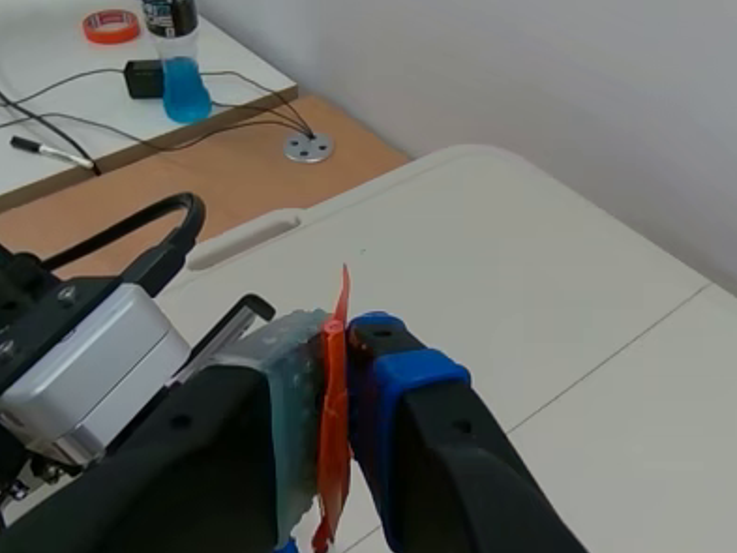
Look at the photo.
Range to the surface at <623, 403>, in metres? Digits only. 0.494
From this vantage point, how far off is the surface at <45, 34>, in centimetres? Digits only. 132.6
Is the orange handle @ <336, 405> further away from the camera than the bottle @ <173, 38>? No.
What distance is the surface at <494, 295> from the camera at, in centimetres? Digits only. 57.0
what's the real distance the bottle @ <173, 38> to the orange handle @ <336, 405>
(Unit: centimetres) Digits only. 102.8
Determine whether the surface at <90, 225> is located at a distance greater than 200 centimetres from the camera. No.
